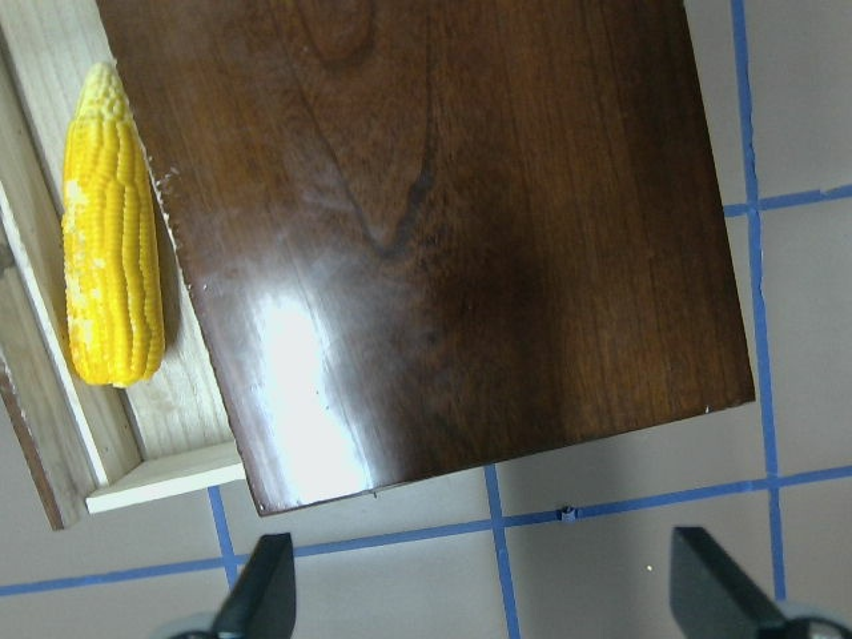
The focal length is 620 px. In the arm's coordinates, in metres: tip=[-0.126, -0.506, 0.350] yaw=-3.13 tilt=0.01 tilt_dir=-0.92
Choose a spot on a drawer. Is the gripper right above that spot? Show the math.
Drawer: at (104, 446)
Going straight down, the gripper lands at: (458, 405)
Gap right in the picture ≈ -0.220 m
Gap up in the picture ≈ -0.040 m
Picture right, in the arm's axes = (cos(yaw), sin(yaw)) = (cos(-3.13), sin(-3.13)) = (-1.000, -0.012)
Picture up, in the arm's axes = (-sin(yaw), cos(yaw)) = (0.012, -1.000)
Move = gap right × picture right + gap up × picture up = -0.220 × (-1.000, -0.012) + (-0.040) × (0.012, -1.000) = (0.220, 0.043) m
Goal = tip + move = (-0.126, -0.506) + (0.220, 0.043) = (0.094, -0.463) m
Distance to move = √(0.220² + 0.043²) = 0.224 m
Lined up (within 0.02 m)? 0.224 ≥ 0.02, so no
